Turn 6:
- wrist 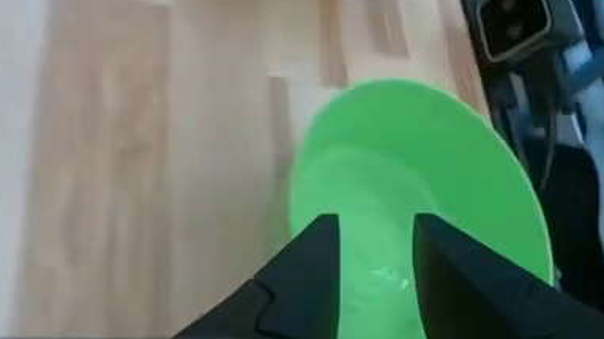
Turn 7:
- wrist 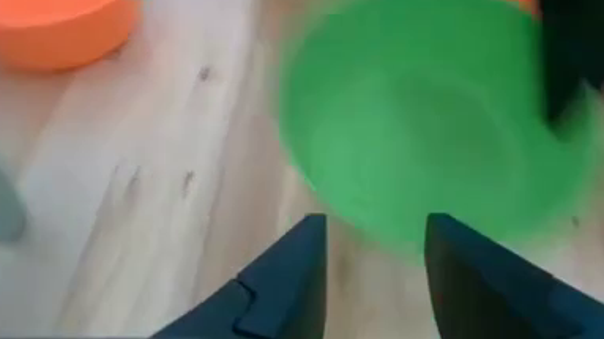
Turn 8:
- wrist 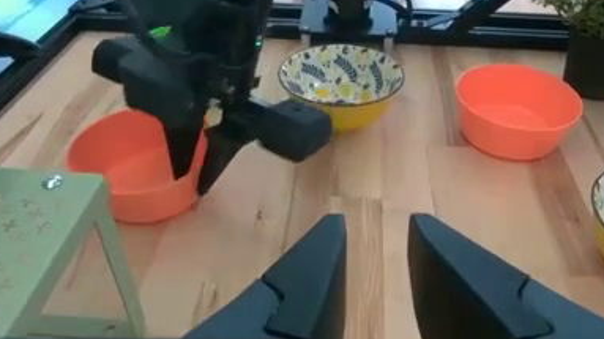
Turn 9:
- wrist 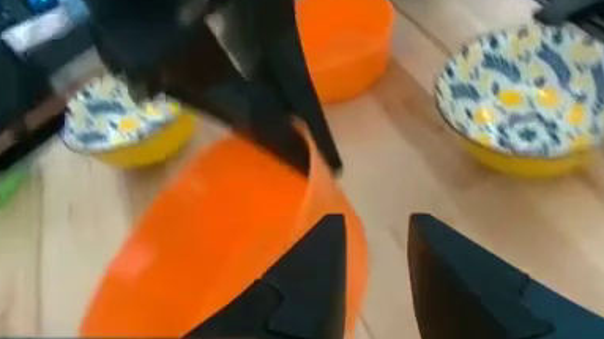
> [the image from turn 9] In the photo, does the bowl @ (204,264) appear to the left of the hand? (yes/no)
yes
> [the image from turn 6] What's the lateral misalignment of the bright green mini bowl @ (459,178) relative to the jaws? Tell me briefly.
Close to 1.9 inches to the right.
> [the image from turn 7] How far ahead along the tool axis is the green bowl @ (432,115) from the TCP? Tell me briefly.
About 4.5 inches, forward only.
